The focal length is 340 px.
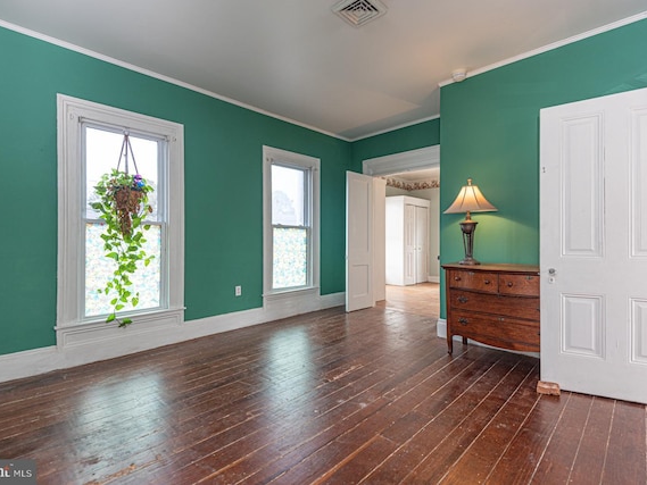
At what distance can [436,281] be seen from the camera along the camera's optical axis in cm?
902

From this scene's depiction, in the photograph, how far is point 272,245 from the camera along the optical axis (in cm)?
462

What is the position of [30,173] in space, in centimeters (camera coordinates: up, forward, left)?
(56, 276, 237)

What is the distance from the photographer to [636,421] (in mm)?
2019

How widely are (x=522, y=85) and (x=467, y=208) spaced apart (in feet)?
4.07

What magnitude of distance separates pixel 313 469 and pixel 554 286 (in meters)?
2.06

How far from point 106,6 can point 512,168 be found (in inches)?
142

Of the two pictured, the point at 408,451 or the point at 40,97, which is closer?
the point at 408,451

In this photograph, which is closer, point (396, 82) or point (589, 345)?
point (589, 345)

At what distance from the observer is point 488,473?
1578 mm

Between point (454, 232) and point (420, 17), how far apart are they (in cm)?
204

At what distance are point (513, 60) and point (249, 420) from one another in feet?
12.3

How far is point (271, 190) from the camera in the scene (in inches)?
180

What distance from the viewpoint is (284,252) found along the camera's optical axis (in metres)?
4.86

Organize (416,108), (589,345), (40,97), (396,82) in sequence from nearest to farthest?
(589,345)
(40,97)
(396,82)
(416,108)

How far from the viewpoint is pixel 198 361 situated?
10.0ft

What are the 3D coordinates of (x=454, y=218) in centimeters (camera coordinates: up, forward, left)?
(26, 371, -141)

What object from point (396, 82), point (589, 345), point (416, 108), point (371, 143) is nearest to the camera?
point (589, 345)

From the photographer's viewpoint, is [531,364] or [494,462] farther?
[531,364]

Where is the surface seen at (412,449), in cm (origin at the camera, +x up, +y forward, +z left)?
(-106, 176, -46)

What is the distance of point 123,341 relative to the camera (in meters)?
3.24

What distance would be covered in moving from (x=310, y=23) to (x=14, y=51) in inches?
92.6

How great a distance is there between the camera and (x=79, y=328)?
2.97 m
